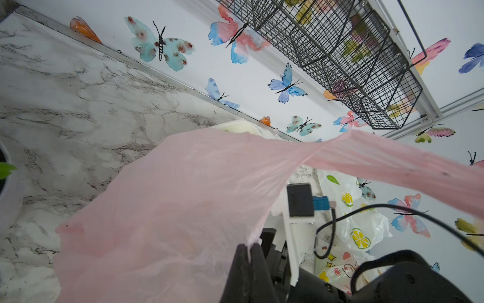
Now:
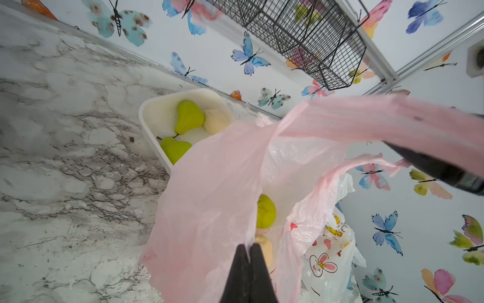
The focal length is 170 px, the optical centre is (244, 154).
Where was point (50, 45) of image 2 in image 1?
[94, 72]
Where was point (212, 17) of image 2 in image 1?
[257, 47]
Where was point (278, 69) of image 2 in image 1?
[314, 99]
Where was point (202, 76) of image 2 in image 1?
[235, 102]
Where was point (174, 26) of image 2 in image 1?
[216, 54]
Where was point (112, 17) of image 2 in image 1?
[156, 44]
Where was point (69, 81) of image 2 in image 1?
[110, 110]
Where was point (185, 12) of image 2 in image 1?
[230, 42]
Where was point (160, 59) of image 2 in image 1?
[196, 84]
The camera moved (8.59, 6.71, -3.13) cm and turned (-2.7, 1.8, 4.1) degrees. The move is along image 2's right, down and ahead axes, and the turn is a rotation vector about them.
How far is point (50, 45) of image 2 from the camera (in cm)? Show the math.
In image 1: (94, 72)
Lens distortion: small, but non-square pixels can throw off triangulation
Depth by eye ≈ 37.2 cm
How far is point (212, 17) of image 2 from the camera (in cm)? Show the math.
In image 1: (257, 47)
Lens distortion: small, but non-square pixels can throw off triangulation
Depth by eye ≈ 45.5 cm
